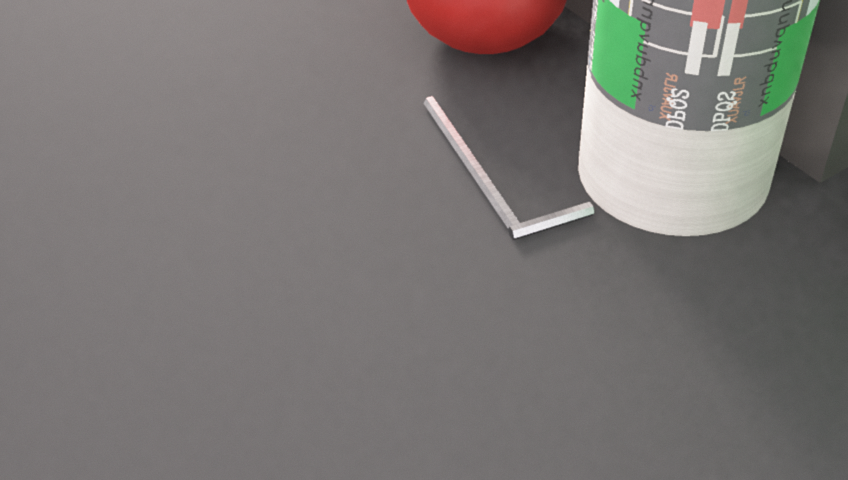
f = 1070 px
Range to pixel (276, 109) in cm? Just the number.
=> 37.1
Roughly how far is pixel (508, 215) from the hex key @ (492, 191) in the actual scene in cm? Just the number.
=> 1.2
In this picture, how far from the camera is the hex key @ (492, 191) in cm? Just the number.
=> 33.1
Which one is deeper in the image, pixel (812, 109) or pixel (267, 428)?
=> pixel (812, 109)
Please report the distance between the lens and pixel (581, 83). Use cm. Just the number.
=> 37.6
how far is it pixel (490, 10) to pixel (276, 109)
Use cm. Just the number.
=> 8.1
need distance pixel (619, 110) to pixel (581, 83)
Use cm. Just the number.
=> 7.7
